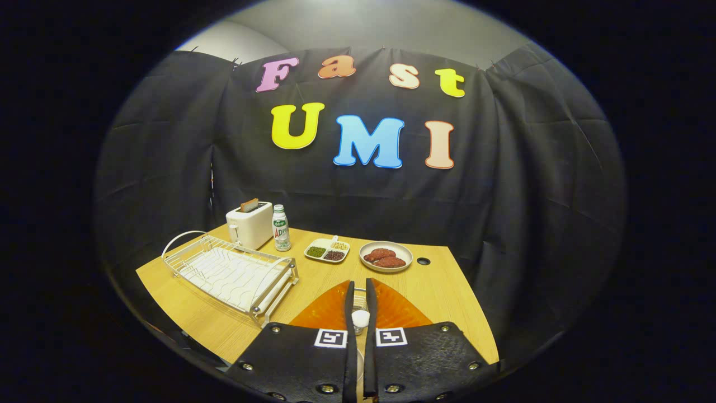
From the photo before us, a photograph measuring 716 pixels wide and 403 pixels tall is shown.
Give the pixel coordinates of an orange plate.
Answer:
(391,310)

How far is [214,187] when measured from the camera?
3.049 ft

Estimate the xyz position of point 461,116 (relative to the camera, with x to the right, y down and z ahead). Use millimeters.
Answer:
(556, -594, 796)

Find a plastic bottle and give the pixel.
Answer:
(281, 228)

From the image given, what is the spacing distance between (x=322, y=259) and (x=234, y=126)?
3.507 ft

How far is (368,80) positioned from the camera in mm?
768

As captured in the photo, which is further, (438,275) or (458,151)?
(458,151)

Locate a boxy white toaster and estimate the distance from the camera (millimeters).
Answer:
[249,225], 570 millimeters

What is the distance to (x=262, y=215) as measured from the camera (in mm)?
647

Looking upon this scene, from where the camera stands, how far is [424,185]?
2.999 ft

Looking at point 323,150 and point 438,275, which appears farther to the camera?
point 323,150

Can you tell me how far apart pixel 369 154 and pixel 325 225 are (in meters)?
0.490

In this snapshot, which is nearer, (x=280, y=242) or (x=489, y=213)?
(x=280, y=242)

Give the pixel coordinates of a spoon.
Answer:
(360, 317)

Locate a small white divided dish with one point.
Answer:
[328,251]

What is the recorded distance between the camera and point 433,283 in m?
0.522

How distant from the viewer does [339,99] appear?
806 millimetres

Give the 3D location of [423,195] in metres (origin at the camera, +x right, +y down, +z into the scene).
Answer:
(0.317, -0.083, 0.926)

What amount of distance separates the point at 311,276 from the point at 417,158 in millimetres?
783

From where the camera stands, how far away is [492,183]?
2.716 ft

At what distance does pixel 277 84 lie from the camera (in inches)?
30.05

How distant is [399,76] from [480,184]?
2.727 ft

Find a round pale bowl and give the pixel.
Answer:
[385, 256]
